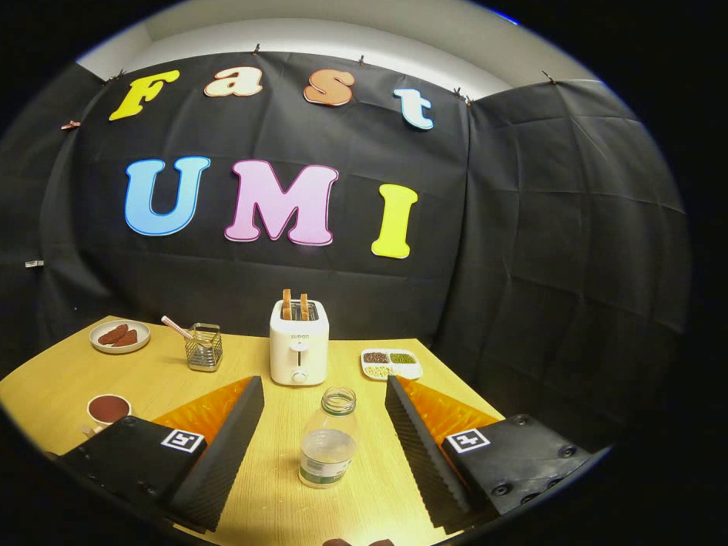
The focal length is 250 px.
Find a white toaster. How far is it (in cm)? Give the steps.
Position in the image: (300, 336)
Opposite edges: (270, 343), (327, 343)
Size in pixels = 327 − 270 = 57 px
Physical size ≈ 11.3 cm
Depth = focal length × physical size / size in pixels = 250 × 11.3 / 57 = 49.6 cm
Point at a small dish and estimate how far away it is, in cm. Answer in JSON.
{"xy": [132, 323], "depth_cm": 61.5}
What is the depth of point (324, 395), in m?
0.192
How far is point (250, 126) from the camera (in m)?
0.700
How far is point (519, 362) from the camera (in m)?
0.711
